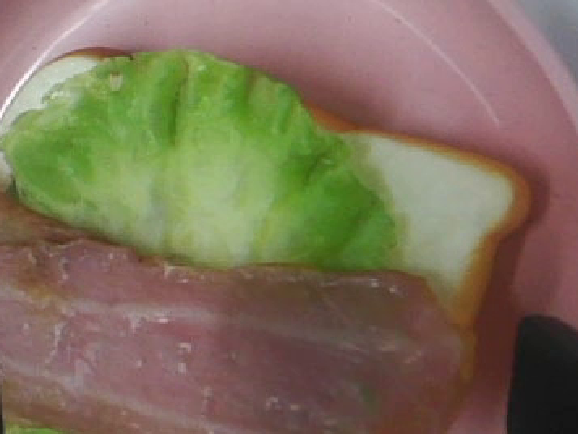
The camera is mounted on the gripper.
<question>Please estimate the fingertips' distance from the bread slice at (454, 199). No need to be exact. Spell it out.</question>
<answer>six centimetres</answer>
